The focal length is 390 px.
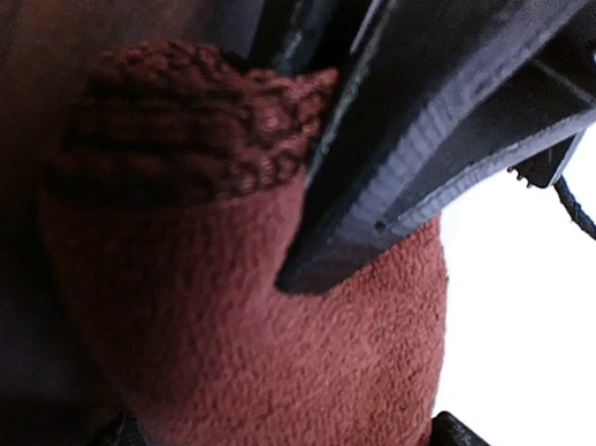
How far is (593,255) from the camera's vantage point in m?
0.37

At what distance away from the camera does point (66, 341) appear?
0.209 ft

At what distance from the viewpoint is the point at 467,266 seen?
0.42 m

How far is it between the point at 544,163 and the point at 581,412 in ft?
1.36

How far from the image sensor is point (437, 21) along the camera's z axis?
0.03m

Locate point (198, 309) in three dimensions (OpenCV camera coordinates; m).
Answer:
(-0.013, 0.011, 0.048)

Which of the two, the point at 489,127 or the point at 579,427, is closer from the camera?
the point at 489,127

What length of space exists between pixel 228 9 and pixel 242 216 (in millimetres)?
55

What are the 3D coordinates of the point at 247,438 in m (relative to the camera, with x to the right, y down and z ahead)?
(-0.008, 0.036, 0.058)

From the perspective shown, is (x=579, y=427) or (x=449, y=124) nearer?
(x=449, y=124)

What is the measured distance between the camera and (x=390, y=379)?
0.07 metres

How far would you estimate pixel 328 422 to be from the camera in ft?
0.21

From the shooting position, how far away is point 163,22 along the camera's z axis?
61 millimetres

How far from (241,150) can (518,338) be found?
1.494 ft

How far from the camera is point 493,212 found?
1.397ft

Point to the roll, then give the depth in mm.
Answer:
(260, 350), 54 mm

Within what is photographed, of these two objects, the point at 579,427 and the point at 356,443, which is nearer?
the point at 356,443

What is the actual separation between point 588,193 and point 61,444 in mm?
533
